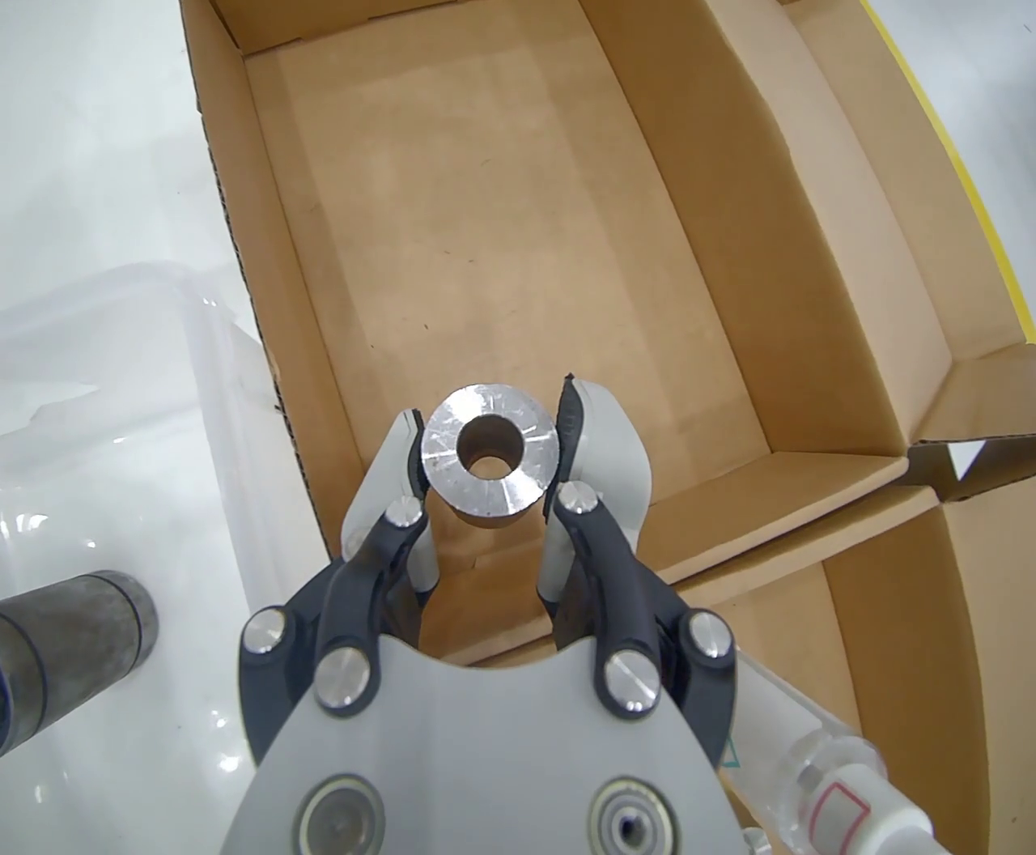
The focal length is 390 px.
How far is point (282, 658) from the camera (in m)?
0.064
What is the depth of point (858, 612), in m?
0.180
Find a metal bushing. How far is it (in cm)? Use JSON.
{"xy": [487, 408], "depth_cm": 11.3}
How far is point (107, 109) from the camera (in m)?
0.198
